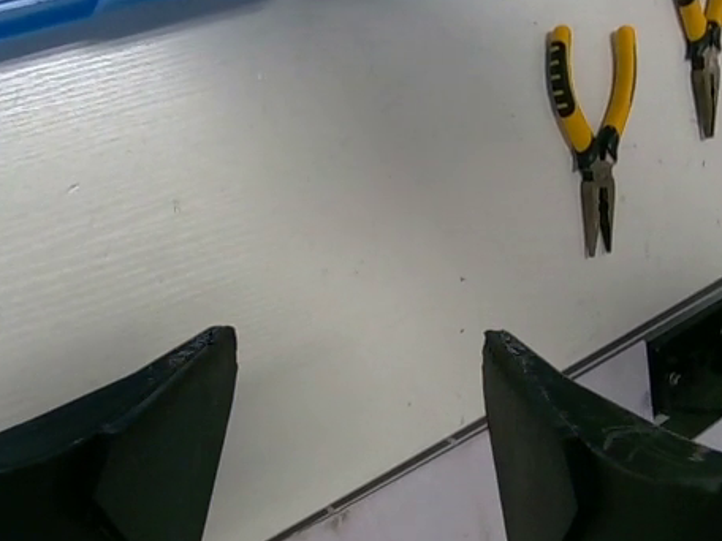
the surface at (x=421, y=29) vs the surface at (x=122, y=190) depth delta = 0.06 m
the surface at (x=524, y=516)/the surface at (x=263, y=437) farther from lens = The surface at (x=263, y=437)
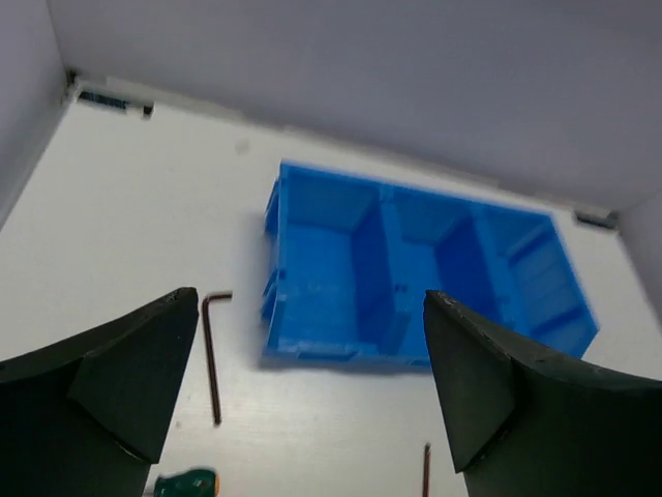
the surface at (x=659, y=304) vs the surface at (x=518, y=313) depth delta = 0.13 m
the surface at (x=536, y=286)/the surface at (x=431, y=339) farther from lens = The surface at (x=536, y=286)
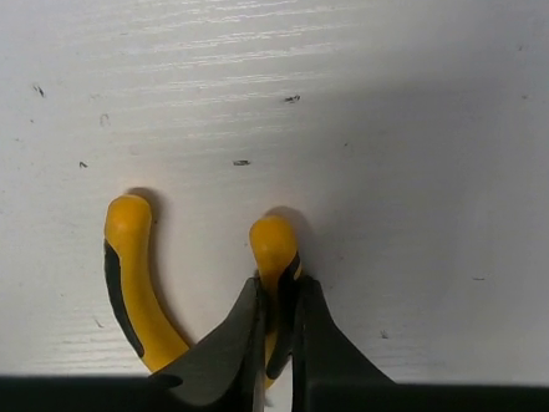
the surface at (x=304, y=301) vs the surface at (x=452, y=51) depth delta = 0.02 m
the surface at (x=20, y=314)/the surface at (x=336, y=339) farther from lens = The surface at (x=20, y=314)
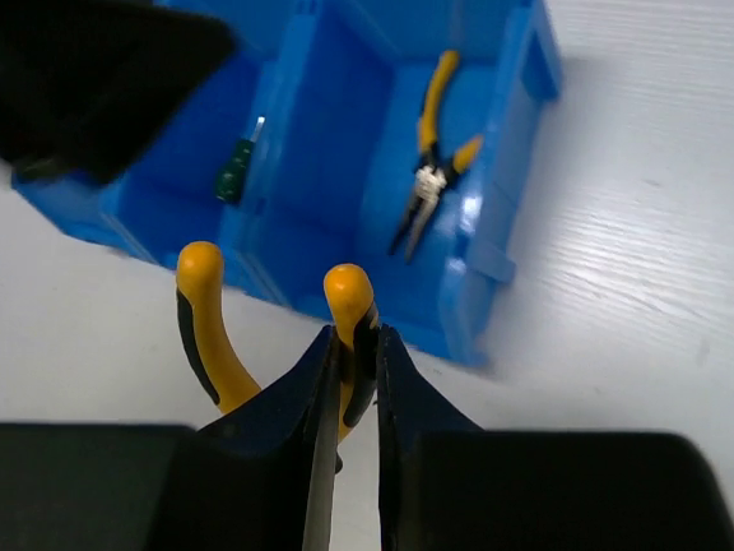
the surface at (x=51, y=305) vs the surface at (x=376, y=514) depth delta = 0.24 m
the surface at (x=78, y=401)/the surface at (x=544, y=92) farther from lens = The surface at (x=78, y=401)
